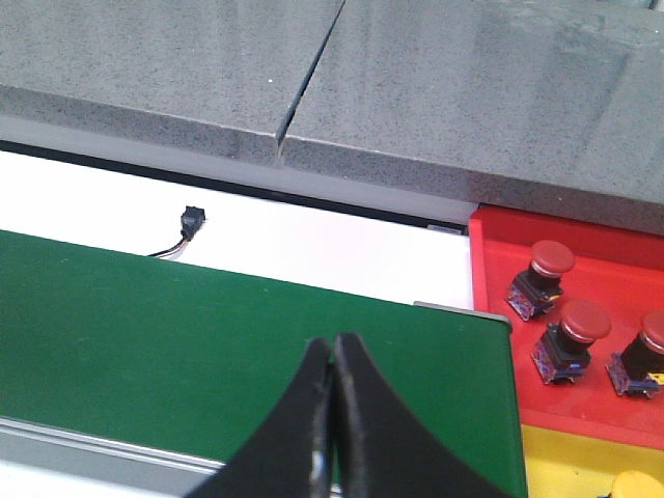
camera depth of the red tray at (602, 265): 560 mm.
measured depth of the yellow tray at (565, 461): 396 mm.
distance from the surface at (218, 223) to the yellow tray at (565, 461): 392 mm.
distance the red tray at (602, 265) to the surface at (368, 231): 255 mm.
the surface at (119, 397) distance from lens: 332 mm.
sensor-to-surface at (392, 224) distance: 585 mm.
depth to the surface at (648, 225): 518 mm.
